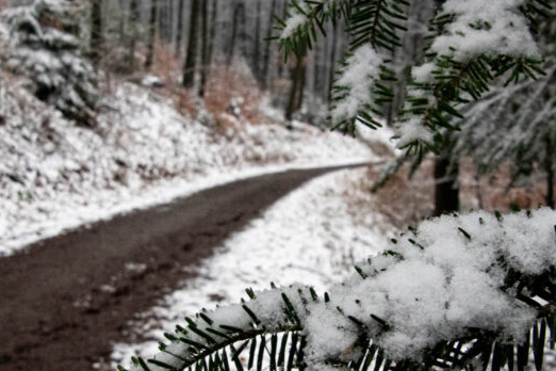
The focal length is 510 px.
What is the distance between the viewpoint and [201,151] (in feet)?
56.6

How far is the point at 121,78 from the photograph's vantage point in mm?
16281

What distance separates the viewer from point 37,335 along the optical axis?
16.4ft

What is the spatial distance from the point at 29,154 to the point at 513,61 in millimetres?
11090

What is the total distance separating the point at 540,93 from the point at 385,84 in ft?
6.85

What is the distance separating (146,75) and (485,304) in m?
19.1

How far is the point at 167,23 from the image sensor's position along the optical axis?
43.1 metres

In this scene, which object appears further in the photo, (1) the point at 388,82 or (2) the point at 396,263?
(1) the point at 388,82

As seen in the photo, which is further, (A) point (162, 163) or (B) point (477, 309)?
(A) point (162, 163)

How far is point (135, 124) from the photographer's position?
15409mm

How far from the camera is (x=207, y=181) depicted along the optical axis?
15.3 m

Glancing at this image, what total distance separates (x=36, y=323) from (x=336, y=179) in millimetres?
13032

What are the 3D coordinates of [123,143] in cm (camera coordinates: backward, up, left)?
(-1385, 109, 413)

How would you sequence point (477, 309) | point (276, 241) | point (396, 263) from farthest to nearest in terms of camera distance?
point (276, 241) > point (396, 263) > point (477, 309)

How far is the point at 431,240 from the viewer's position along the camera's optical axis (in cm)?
63

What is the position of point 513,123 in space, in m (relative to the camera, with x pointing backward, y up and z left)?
(-2.74, 0.32, -1.26)

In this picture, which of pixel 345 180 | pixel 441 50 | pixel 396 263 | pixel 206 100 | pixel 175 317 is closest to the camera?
pixel 396 263

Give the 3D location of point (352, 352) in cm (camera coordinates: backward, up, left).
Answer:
(-54, -18, -8)

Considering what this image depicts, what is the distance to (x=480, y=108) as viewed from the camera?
2805mm

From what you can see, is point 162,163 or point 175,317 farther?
point 162,163

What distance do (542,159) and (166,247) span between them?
20.5 ft

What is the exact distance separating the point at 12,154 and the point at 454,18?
10712 millimetres

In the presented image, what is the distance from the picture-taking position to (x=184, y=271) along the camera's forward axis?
7.11 meters
